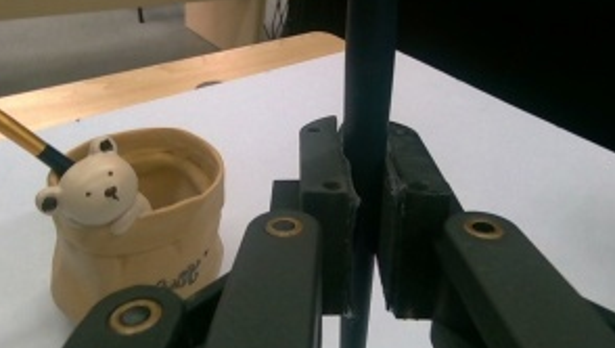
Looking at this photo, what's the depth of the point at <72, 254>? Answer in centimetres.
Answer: Close to 19.6 centimetres.
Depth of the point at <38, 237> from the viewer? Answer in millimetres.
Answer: About 265 millimetres from the camera.
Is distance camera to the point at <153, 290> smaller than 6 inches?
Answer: Yes.
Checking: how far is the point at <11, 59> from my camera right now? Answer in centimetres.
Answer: Looks like 180.8 centimetres.
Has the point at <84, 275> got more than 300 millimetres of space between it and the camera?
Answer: No.
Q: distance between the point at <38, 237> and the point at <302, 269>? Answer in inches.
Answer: Best guess: 10.0 inches.
